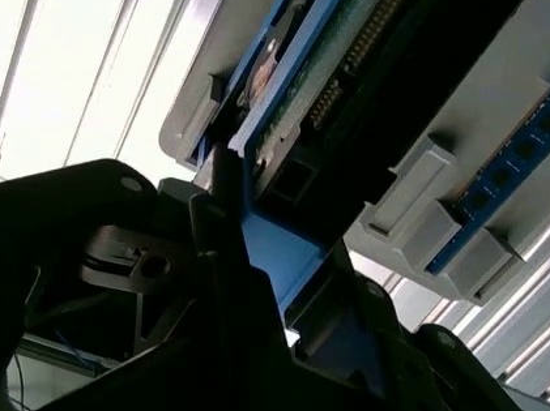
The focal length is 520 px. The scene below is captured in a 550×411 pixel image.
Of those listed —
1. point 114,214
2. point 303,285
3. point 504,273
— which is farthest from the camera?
point 504,273

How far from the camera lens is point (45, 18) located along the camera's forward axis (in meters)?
0.235

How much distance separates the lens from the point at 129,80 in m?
0.252

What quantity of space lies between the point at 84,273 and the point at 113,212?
0.54 inches

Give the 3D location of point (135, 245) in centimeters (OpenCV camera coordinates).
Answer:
(-2.8, 0.8, 10.1)

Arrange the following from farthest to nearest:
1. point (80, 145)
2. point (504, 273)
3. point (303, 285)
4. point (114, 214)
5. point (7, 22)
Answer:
point (504, 273)
point (80, 145)
point (7, 22)
point (303, 285)
point (114, 214)

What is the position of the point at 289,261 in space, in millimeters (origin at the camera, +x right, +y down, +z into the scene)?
(3, 13, 121)

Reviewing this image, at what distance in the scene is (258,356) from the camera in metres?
0.075

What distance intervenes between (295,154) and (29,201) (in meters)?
0.054

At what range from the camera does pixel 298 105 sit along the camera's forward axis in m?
0.123

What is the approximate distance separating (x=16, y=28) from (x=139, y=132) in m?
0.074

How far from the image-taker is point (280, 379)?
0.073 m

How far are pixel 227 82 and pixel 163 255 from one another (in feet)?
0.514

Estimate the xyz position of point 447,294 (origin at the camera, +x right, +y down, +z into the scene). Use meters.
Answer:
(0.102, 0.053, 0.316)

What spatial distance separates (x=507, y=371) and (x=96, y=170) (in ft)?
1.147

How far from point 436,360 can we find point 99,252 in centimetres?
7.3

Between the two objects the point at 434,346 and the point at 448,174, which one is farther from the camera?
the point at 448,174

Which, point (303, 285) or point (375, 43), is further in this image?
point (303, 285)

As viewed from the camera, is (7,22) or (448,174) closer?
(7,22)

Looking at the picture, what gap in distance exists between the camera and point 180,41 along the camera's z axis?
0.246 m

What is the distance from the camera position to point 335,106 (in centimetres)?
10.7

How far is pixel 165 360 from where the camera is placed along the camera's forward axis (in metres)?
0.076

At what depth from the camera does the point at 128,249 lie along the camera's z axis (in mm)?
101
